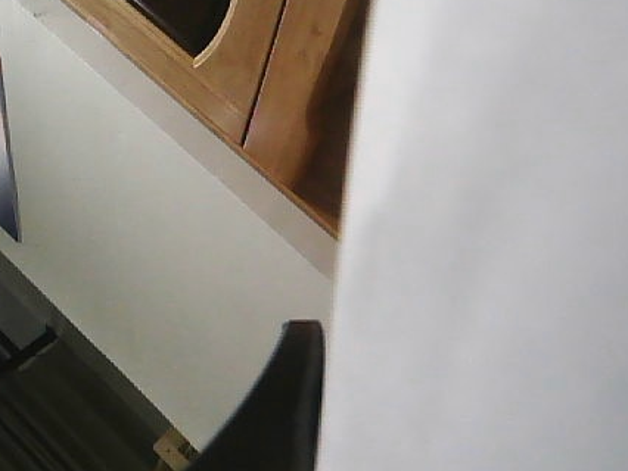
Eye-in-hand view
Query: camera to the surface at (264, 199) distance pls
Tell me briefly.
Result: I'd estimate 40.0 inches.
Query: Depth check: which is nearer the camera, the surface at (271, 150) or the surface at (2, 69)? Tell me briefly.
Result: It looks like the surface at (271, 150) is nearer.
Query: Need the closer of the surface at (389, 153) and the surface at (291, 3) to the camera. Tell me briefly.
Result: Should be the surface at (389, 153).
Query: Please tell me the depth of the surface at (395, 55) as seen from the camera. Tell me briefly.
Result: Estimated at 2.5 inches.
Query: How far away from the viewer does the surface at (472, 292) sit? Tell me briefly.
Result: 2.4 inches.
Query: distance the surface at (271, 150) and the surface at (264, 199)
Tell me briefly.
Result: They're about 4.3 inches apart.
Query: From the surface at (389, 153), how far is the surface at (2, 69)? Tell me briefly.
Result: approx 56.6 inches
